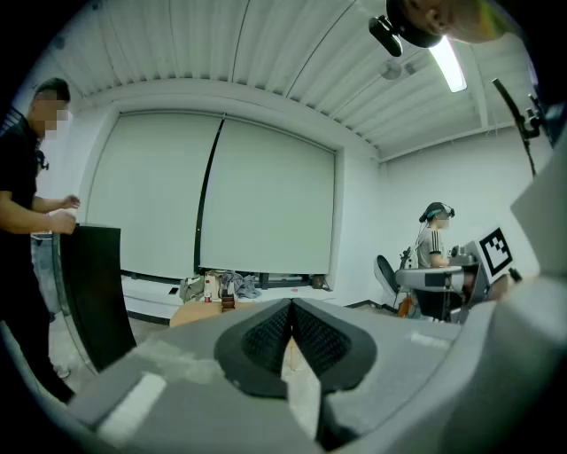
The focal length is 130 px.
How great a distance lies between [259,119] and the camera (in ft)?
4.76

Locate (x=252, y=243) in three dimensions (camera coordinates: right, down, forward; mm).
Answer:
(-394, 172, 1546)

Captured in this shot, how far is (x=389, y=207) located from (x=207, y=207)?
2.89 meters

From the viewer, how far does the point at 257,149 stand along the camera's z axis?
1533mm

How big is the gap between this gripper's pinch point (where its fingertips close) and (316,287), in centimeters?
194.3

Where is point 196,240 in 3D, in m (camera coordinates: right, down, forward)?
(-0.985, 0.131, 1.315)

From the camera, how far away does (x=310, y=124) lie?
1.54 meters

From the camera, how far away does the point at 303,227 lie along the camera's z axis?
176.5cm

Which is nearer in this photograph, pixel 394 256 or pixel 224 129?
pixel 224 129

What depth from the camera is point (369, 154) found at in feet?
6.62

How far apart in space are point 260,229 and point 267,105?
1.57m

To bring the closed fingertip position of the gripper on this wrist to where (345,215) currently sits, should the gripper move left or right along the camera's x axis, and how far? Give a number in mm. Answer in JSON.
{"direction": "right", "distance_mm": 864}

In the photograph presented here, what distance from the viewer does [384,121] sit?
138.7 centimetres

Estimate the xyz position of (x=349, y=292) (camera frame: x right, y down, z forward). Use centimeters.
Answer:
(100.8, 99.7, 187.1)

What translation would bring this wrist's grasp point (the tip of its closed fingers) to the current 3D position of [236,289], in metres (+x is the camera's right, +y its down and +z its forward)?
(-0.484, 0.533, 1.073)

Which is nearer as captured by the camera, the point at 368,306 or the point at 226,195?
the point at 226,195

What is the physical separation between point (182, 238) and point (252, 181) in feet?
3.38

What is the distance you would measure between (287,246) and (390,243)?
187.0 centimetres

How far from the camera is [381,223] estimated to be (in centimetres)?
217.6

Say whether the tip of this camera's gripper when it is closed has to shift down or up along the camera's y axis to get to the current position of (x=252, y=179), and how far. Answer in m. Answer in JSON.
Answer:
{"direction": "up", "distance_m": 0.649}

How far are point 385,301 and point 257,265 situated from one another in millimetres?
2227

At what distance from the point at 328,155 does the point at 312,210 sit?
0.99m

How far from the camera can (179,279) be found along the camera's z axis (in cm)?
129.4

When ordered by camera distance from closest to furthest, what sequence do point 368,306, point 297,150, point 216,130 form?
point 216,130, point 297,150, point 368,306

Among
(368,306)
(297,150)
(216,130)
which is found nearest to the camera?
(216,130)

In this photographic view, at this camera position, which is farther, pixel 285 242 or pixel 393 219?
pixel 393 219

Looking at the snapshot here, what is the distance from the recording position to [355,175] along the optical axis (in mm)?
1927
